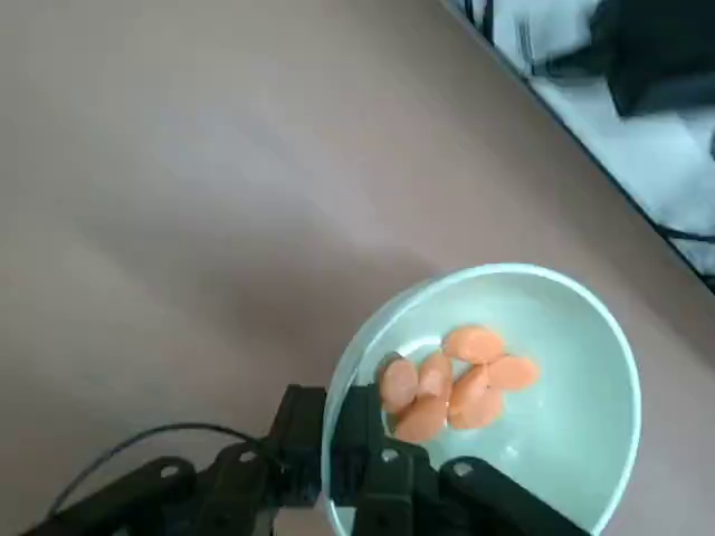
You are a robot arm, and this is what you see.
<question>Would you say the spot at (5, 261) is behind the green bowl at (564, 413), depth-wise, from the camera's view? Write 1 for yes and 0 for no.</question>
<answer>1</answer>
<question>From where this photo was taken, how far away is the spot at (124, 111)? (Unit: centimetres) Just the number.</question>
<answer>24.3</answer>
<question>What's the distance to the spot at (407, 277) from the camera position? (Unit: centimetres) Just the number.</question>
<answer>27.8</answer>
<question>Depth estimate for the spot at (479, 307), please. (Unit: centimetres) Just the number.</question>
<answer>17.6</answer>
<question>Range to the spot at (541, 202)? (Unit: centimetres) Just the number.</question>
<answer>28.9</answer>
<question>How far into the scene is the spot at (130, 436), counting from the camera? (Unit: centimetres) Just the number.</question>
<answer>25.7</answer>
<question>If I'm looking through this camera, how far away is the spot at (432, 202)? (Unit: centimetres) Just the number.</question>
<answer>27.7</answer>
